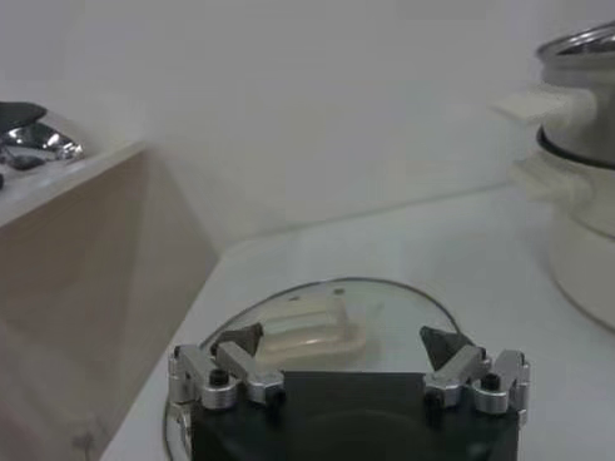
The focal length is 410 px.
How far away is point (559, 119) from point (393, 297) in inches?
9.46

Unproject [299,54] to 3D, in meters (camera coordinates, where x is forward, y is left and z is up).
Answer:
(0.587, 0.010, 0.250)

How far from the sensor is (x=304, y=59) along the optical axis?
1.932ft

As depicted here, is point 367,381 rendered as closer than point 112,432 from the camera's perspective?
Yes

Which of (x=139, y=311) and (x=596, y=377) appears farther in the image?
(x=139, y=311)

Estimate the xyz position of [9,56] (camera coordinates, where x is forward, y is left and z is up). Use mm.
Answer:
(629, 442, 257)

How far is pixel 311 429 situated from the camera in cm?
12.5

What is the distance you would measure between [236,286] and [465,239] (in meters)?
0.31

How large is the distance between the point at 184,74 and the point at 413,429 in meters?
0.61

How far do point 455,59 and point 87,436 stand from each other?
3.642ft

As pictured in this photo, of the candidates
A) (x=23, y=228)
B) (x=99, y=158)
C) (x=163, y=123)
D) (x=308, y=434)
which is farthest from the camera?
(x=23, y=228)

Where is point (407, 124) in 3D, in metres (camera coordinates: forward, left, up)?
(0.612, -0.151, 0.159)

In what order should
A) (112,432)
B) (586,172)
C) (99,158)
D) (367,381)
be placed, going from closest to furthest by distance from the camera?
(367,381)
(586,172)
(99,158)
(112,432)

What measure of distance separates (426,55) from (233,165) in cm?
33.3

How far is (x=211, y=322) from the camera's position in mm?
495

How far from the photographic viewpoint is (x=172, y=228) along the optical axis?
72.6 cm

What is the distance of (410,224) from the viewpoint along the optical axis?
0.60m

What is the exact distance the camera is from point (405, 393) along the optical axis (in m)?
0.14

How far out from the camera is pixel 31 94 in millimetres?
649

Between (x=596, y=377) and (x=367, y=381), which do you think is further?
(x=596, y=377)

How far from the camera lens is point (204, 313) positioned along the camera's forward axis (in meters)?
0.52

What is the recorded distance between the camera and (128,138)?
665mm

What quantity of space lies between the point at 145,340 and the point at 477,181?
2.276 ft
